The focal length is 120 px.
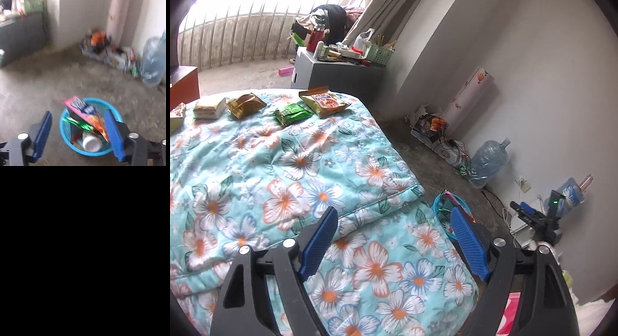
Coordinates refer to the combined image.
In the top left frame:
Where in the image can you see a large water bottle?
(154,61)

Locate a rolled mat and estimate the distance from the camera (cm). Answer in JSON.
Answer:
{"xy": [119, 9], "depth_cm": 91.0}

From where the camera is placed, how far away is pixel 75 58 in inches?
44.80

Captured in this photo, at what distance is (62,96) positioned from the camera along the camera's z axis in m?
0.81

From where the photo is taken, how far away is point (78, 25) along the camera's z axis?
1.20 meters

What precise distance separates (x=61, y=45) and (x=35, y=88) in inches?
24.63

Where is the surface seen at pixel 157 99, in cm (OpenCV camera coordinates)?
(63.6, 13.6, 86.0)

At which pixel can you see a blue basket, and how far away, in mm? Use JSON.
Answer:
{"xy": [66, 130], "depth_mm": 442}

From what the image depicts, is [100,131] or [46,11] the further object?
[46,11]

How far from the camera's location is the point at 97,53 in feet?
3.47

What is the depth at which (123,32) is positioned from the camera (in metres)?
1.20

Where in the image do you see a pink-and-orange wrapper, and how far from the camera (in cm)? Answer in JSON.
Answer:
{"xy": [86, 113], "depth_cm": 39.5}

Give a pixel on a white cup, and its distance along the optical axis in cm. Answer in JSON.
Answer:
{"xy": [91, 143], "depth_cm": 37.5}

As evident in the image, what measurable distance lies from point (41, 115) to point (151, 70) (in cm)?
94.0

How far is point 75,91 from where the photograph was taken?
85.2 centimetres

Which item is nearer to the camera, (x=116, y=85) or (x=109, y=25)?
(x=116, y=85)

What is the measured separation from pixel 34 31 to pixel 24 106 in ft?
2.42

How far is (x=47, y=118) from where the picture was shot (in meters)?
0.10

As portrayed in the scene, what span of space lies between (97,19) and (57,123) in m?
1.25

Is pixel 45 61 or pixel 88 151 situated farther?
pixel 45 61

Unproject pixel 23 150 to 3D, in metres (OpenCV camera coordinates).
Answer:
(-0.039, 0.045, 0.062)

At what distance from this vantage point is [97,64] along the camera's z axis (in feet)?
3.62
